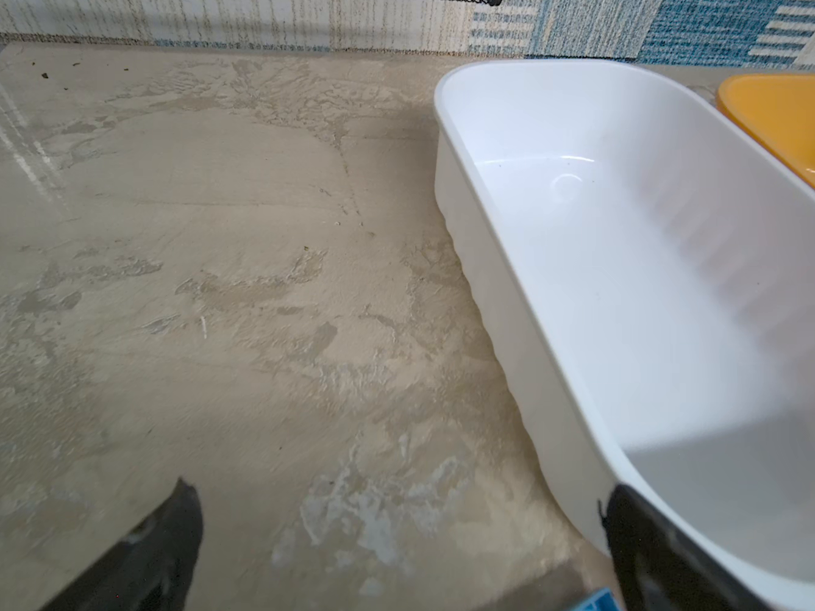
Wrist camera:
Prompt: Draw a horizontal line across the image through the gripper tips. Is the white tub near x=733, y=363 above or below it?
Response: Above.

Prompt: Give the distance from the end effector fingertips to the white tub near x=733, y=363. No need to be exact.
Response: 19cm.

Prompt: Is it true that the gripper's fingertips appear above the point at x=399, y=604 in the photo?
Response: Yes.

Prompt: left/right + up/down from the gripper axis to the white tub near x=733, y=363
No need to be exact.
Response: 16cm to the right and 4cm down.

